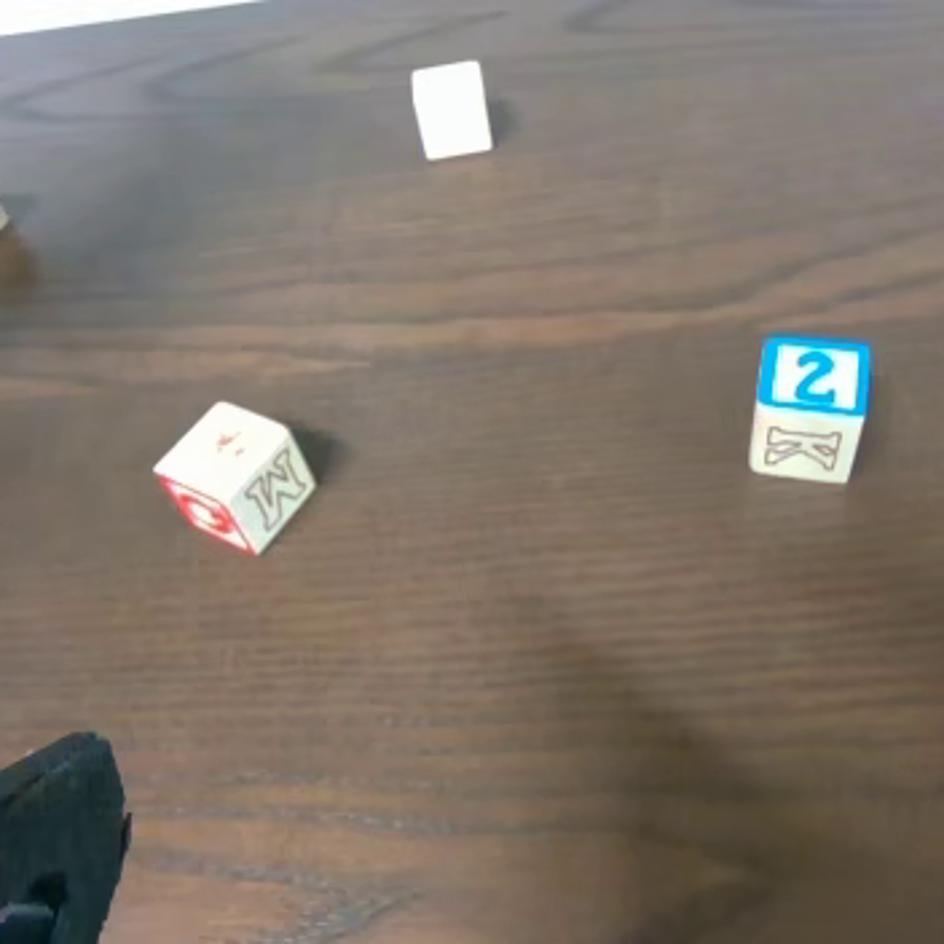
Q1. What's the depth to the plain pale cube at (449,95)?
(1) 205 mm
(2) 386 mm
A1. 2

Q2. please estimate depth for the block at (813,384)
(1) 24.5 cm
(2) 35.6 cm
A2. 1

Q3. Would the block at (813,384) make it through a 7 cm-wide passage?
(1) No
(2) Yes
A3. 2

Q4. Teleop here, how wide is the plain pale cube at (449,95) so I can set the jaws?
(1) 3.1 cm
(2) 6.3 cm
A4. 1

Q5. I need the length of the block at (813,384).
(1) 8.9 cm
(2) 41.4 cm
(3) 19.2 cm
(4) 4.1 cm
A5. 4

